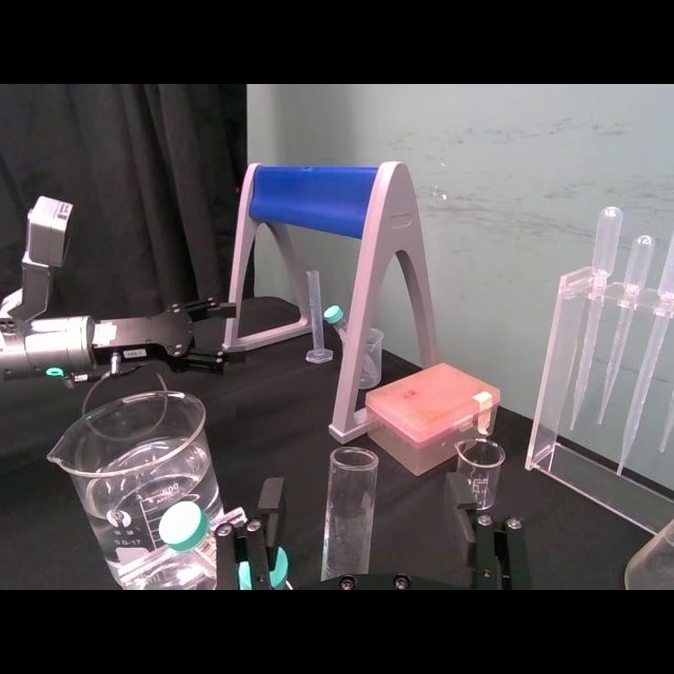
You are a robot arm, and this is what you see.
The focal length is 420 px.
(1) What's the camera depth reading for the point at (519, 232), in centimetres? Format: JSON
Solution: {"answer_cm": 69.0}
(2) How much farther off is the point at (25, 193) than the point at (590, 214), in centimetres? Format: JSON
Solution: {"answer_cm": 42.3}
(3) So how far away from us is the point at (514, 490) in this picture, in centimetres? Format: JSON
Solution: {"answer_cm": 37.2}
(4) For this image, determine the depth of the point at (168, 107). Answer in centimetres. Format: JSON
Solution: {"answer_cm": 83.5}
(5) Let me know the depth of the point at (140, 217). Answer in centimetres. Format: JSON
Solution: {"answer_cm": 108.6}
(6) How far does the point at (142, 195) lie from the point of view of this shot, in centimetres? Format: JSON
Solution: {"answer_cm": 99.9}
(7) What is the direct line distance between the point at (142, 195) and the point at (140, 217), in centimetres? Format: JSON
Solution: {"answer_cm": 10.3}
